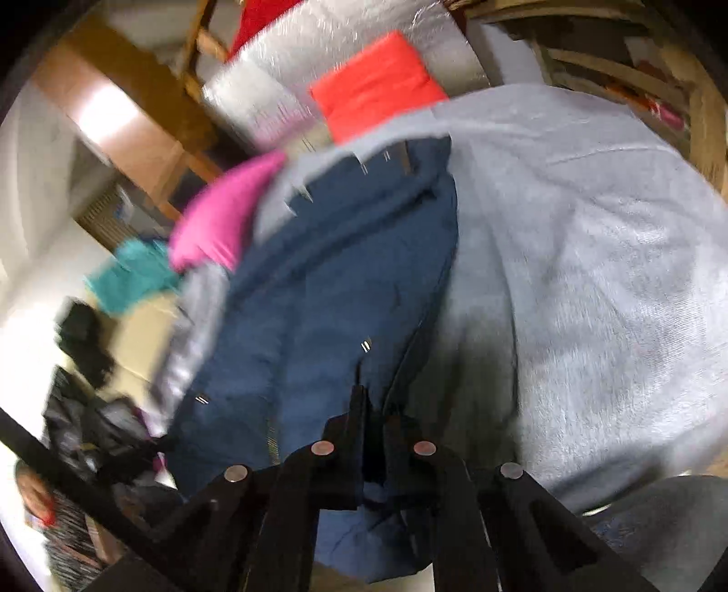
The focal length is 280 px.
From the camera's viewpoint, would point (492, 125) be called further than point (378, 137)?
No

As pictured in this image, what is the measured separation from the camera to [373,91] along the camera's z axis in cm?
65.5

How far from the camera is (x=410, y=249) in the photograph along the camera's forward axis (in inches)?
10.20

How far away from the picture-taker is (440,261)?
22.8 centimetres

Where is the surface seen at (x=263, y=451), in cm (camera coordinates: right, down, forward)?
(-10.2, 12.7, 23.6)

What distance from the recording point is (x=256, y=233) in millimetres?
713

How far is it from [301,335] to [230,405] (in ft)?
0.44

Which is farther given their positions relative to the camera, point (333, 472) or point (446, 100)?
point (446, 100)

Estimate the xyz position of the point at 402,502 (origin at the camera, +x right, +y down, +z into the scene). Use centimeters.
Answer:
(0.9, 5.1, 6.6)

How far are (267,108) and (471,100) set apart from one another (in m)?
0.79

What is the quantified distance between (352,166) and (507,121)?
0.29 m

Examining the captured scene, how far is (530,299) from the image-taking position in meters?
0.18

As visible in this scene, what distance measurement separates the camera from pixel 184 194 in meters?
0.93

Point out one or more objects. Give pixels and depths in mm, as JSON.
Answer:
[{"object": "grey cloth", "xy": [591, 273], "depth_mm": 157}]

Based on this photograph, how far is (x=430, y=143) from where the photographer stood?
31.8 centimetres

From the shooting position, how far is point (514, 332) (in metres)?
0.18

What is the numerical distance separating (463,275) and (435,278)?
25mm

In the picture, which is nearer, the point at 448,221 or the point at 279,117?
the point at 448,221
